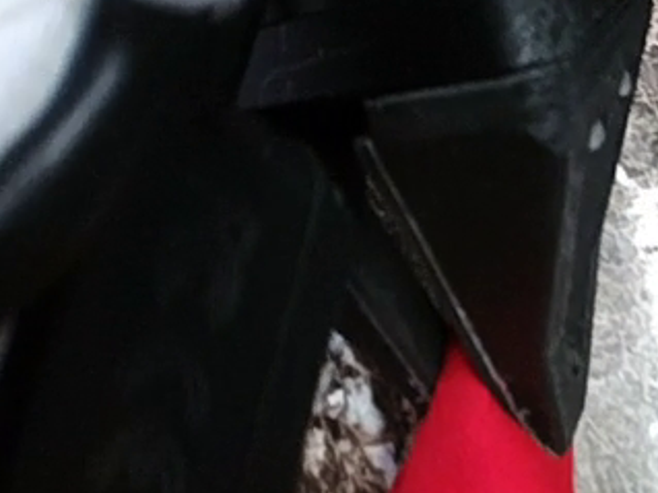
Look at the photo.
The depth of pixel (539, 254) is 7 centimeters.
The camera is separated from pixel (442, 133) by 6 centimeters.
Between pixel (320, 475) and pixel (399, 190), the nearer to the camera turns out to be pixel (399, 190).
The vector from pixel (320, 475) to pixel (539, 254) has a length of 8 centimeters.
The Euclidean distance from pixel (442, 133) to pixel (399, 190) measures 1 centimeter.
